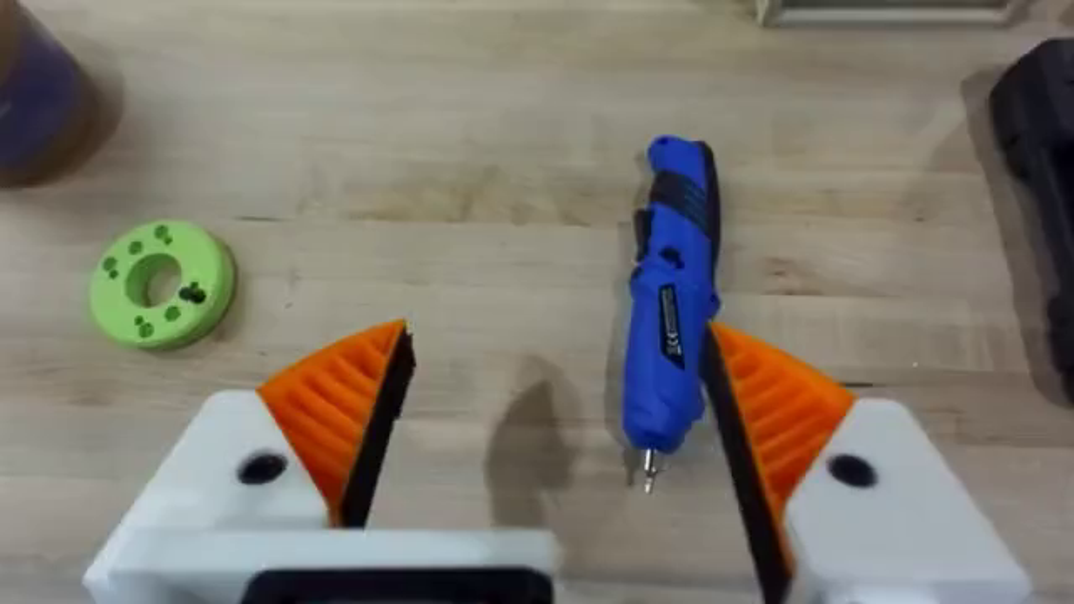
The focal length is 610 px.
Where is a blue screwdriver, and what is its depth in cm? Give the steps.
Position in the image: (677, 223)
Edge pixels: (665, 453), (683, 139)
Size in pixels = √((683 − 665)² + (453 − 139)²) = 315 px
True size ≈ 20.0 cm
Distance = focal length × true size ÷ size in pixels = 610 × 20.0 ÷ 315 = 38.7 cm
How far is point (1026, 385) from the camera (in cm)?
38.3
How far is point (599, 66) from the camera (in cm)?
46.5
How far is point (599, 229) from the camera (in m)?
0.425
